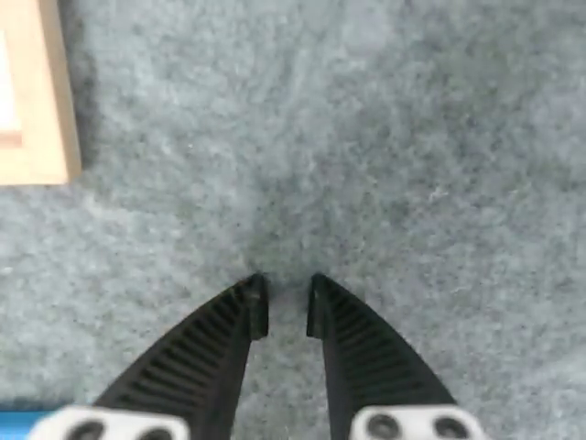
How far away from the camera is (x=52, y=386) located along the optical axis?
0.127 m

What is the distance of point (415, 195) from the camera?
0.112 metres

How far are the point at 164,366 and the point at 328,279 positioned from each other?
0.049 m

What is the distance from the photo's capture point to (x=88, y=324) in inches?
4.75

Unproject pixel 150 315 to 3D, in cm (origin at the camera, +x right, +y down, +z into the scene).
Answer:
(-4.4, 2.8, 12.0)

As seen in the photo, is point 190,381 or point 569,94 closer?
point 190,381

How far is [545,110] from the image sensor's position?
107 mm

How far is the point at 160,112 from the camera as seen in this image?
0.342 feet

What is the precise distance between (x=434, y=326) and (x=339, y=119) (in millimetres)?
68

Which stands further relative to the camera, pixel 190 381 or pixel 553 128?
pixel 553 128

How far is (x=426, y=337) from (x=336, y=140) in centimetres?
6.6

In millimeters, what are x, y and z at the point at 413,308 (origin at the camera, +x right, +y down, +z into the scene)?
(33, 26, 123)

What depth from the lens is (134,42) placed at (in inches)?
3.92

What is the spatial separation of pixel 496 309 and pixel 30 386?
0.144 m

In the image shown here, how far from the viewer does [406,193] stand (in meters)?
0.112

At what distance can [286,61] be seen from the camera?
0.332 ft

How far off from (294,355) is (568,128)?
9.8 cm

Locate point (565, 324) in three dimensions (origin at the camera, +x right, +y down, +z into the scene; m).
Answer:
(0.080, 0.031, 0.126)

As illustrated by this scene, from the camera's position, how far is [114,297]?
0.388 ft

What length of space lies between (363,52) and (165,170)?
0.058m

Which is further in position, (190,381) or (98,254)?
(98,254)
